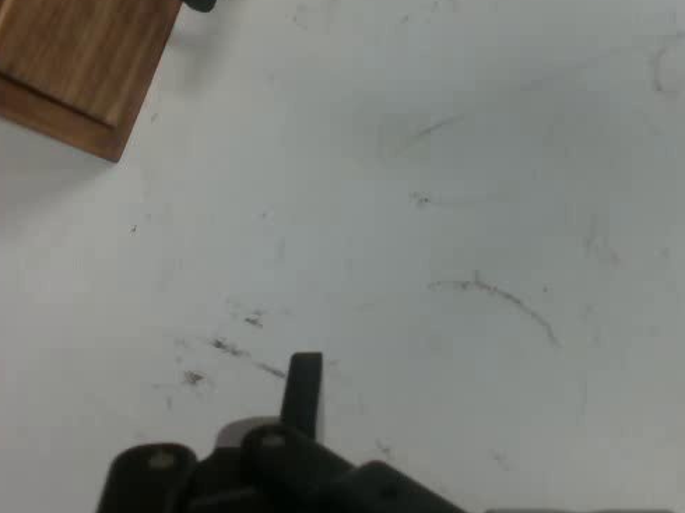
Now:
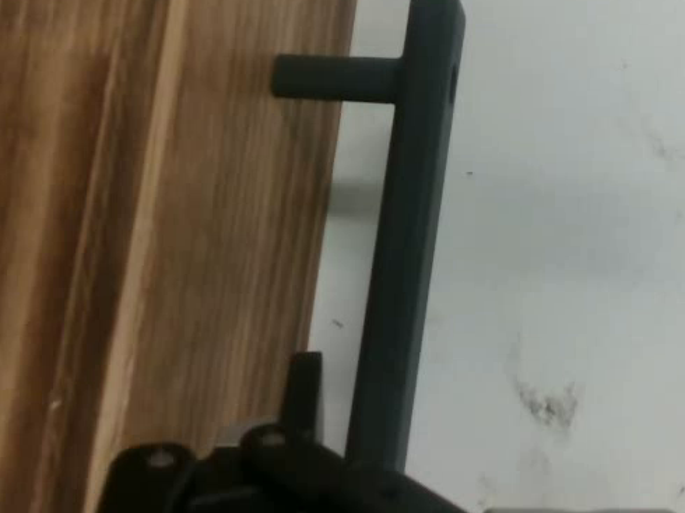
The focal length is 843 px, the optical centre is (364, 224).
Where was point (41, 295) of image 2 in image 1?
out of view
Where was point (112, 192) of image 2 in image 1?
out of view
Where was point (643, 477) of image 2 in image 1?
[389, 9]
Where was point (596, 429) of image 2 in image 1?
out of view
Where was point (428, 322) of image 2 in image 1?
out of view
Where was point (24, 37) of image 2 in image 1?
out of view
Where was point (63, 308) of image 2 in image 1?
out of view
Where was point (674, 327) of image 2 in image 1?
out of view
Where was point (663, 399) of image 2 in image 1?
out of view
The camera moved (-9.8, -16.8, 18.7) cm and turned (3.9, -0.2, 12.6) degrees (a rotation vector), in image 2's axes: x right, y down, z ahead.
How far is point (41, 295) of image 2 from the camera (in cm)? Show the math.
In image 1: out of view, so can't triangulate
Depth ≈ 19.7 cm
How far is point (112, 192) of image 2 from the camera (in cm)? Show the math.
In image 1: out of view, so can't triangulate
Depth ≈ 20.2 cm
